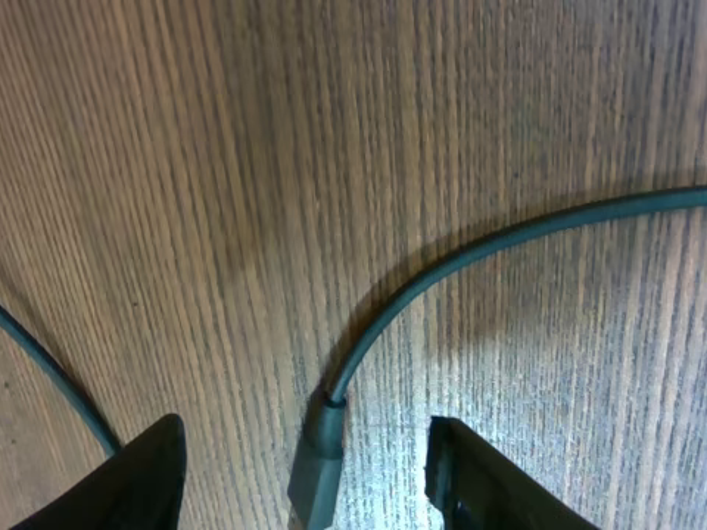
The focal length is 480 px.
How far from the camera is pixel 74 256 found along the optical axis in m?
0.13

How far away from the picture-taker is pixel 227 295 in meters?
0.12

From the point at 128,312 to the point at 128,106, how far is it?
0.185 feet

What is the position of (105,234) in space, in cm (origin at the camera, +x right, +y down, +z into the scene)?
(-6.8, -0.8, 12.5)

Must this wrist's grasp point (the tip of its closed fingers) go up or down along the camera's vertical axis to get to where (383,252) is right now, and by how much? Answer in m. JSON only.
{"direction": "up", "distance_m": 0.037}

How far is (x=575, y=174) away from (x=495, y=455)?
57 millimetres

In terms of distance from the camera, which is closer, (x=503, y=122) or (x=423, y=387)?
(x=503, y=122)

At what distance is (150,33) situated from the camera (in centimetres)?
10.6

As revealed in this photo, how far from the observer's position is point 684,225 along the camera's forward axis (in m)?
0.10

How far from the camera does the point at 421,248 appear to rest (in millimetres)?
108

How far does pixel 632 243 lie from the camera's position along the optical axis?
3.93 inches

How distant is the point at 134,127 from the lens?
11.4 centimetres

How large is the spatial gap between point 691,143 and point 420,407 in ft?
0.26

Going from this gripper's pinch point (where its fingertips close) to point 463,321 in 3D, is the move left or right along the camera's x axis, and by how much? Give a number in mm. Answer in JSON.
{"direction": "right", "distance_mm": 33}

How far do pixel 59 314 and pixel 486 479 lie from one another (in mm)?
127

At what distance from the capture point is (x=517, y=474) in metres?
0.07

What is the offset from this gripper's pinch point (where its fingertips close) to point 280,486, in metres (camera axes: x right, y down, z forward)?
(-0.013, 0.030, 0.043)

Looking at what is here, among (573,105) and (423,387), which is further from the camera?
(423,387)

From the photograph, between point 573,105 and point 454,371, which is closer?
point 573,105

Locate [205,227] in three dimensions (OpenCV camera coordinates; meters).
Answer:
(-0.037, -0.009, 0.118)

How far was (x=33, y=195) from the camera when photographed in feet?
0.41

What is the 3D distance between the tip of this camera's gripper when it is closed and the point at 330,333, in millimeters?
31

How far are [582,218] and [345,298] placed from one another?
0.175ft

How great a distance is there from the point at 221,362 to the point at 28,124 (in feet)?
0.27

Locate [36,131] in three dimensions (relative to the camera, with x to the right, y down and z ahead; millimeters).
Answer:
(-85, -36, 120)
